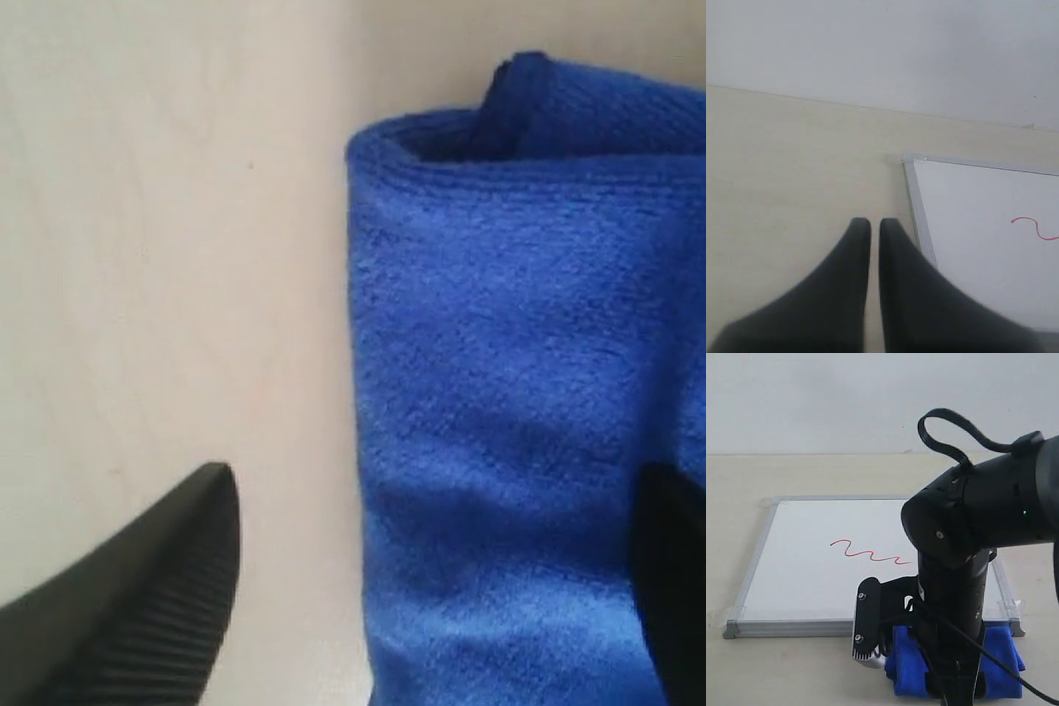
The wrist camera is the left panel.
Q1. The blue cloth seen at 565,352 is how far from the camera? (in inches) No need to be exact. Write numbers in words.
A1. Four inches

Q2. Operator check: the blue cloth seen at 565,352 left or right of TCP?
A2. Right

